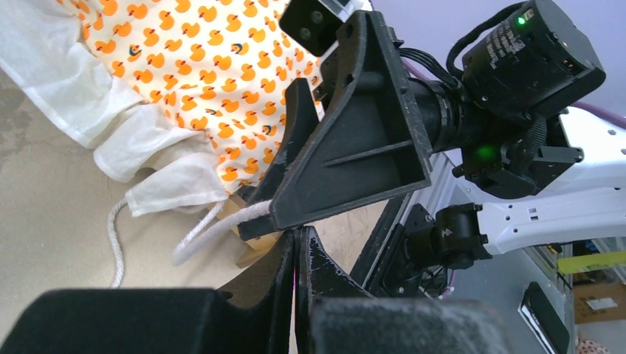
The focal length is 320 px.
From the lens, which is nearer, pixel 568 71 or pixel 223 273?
pixel 568 71

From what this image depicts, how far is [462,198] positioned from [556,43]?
0.61 meters

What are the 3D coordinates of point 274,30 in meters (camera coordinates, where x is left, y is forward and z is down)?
(0.044, 0.321, -0.152)

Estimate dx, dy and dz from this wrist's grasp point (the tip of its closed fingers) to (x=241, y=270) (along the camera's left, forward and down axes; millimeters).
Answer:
(87, 240, 87)

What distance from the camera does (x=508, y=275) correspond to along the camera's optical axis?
2.336 feet

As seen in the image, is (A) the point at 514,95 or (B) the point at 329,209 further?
(A) the point at 514,95

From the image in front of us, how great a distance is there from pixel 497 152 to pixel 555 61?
0.08 m

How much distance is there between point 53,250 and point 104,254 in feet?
0.14

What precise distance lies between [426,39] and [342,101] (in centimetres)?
54.6

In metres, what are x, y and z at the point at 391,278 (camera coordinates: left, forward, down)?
(-0.119, 0.511, 0.159)

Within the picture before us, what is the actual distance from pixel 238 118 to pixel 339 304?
0.31 m

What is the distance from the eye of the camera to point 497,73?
19.2 cm

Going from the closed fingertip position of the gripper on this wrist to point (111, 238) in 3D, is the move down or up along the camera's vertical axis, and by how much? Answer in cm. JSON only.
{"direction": "down", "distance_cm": 3.6}

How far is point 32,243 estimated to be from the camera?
29.0cm

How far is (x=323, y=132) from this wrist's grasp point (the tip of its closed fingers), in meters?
0.05

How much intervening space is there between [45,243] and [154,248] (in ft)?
0.31

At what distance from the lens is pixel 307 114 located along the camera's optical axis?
216mm

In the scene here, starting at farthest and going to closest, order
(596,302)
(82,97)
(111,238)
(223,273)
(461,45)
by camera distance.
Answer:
(596,302)
(223,273)
(111,238)
(82,97)
(461,45)

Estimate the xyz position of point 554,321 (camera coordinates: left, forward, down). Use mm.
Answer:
(-539, 715, 323)

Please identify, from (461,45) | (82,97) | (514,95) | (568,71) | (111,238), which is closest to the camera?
(568,71)

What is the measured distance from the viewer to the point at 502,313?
2.120 feet

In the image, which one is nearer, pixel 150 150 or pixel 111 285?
pixel 150 150

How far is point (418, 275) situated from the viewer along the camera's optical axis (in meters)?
0.54

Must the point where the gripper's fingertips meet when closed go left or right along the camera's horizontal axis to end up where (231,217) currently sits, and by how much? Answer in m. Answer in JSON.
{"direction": "left", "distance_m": 0.041}

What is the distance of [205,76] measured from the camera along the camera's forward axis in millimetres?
305

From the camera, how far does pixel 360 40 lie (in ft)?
0.54

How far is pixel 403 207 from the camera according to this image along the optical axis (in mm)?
609
